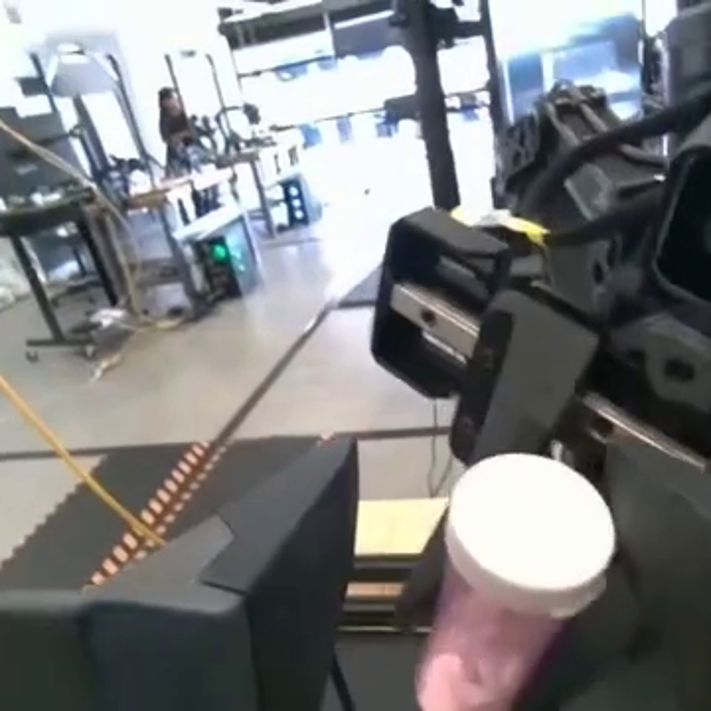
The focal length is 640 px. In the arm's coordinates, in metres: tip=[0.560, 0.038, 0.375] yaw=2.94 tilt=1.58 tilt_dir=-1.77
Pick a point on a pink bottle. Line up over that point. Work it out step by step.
Pink bottle: pixel (530, 534)
Going straight down, the gripper lands at: (480, 473)
Gap right in the image ≈ 0.006 m
Gap up in the image ≈ -0.014 m
Image right, in the arm's axes = (cos(yaw), sin(yaw)) = (cos(2.94), sin(2.94)) = (-0.980, 0.200)
Image up, in the arm's axes = (-sin(yaw), cos(yaw)) = (-0.200, -0.980)
Move = gap right · image right + gap up · image up = 0.006 · (-0.980, 0.200) + (-0.014) · (-0.200, -0.980) = (-0.003, 0.015) m
Goal = tip + move = (0.560, 0.038) + (-0.003, 0.015) = (0.557, 0.053) m
Length of the move = √((-0.003)² + 0.015²) = 0.015 m
Lined up before moving (within 0.02 m)? 0.015 < 0.02, so yes
